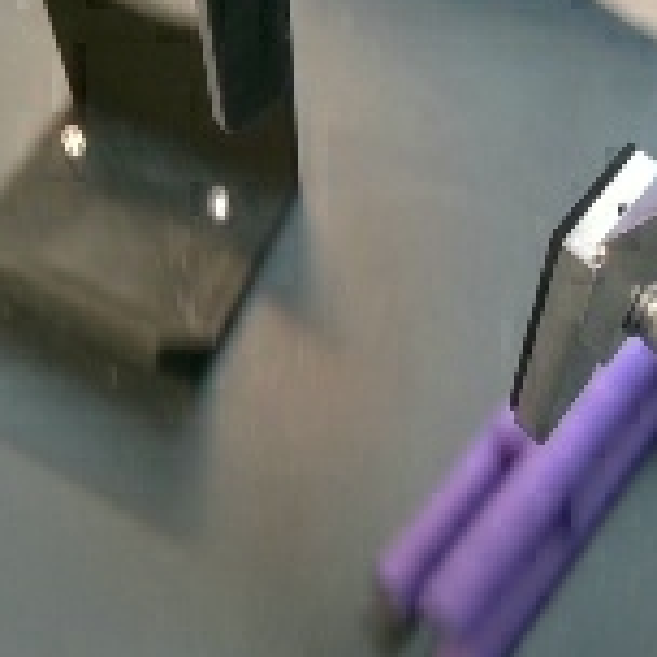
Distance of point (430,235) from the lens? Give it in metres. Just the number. 0.290
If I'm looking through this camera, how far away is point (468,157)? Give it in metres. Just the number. 0.313
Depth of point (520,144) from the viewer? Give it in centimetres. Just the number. 31.6
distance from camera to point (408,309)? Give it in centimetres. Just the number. 27.2
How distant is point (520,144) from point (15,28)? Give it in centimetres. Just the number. 27.0
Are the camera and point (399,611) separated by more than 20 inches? no
